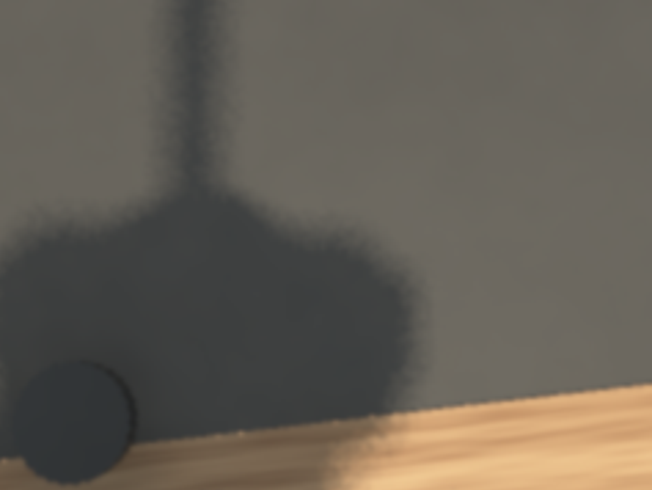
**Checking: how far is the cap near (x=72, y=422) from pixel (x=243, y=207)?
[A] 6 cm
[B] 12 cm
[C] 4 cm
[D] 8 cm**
[D]

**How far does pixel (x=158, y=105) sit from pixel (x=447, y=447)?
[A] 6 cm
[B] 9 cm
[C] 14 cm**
[C]

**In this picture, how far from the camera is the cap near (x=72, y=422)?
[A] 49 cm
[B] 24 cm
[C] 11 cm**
[B]

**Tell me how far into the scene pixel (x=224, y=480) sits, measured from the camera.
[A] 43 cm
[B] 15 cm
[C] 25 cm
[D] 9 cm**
[C]

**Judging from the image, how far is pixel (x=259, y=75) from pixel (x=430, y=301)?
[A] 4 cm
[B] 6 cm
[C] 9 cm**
[C]

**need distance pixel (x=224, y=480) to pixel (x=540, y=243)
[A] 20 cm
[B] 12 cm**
[B]

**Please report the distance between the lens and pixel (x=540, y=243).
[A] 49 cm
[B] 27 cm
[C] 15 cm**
[B]

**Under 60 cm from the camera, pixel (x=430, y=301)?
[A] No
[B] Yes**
[B]

